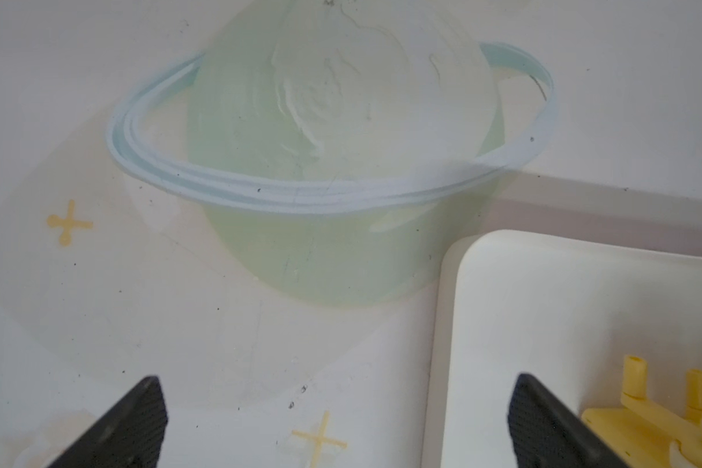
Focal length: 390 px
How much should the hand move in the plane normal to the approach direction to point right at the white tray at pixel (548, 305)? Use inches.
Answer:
Right by 5.1 inches, down by 3.5 inches.
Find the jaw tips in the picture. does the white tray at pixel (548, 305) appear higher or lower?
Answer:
Higher.
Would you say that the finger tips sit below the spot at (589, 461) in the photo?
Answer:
No.
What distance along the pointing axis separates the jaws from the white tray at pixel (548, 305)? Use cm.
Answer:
About 12.3 centimeters.
